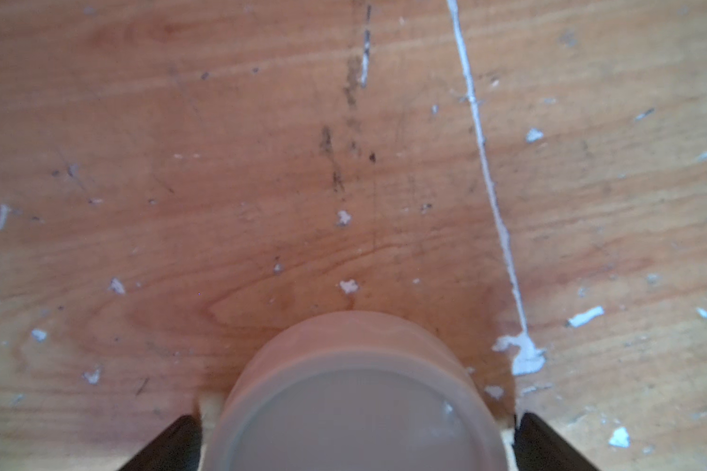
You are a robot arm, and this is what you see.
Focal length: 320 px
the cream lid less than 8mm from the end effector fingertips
No
